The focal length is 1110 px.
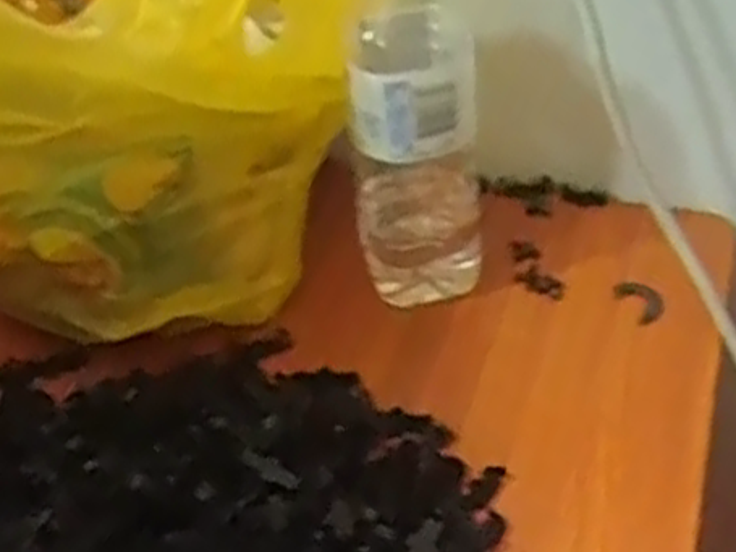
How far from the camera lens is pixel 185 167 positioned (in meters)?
0.550

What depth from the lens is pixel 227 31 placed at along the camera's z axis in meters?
0.480

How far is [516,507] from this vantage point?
50.8cm

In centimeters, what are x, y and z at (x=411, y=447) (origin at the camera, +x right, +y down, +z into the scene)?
(2.1, 8.3, 53.4)

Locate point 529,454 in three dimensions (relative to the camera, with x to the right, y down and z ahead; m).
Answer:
(0.078, 0.086, 0.532)

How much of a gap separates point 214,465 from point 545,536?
15.2 centimetres

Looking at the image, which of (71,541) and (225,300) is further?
(225,300)

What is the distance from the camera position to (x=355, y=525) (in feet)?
1.494

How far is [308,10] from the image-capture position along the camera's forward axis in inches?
20.93

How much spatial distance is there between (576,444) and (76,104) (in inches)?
11.14

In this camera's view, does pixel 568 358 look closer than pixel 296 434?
No

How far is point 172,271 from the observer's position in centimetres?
58.5

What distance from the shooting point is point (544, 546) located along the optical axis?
1.620 ft

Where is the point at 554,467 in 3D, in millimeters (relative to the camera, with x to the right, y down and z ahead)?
(89, 91, 528)

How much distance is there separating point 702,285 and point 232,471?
0.270 metres

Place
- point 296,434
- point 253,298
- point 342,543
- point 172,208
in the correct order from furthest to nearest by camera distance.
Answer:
1. point 253,298
2. point 172,208
3. point 296,434
4. point 342,543

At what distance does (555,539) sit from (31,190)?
307 mm

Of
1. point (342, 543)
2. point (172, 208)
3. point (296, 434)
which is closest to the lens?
point (342, 543)

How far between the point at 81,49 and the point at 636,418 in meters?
0.315

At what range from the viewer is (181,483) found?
0.463 m

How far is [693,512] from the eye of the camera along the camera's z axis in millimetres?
514

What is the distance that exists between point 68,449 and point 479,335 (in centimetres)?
21.7
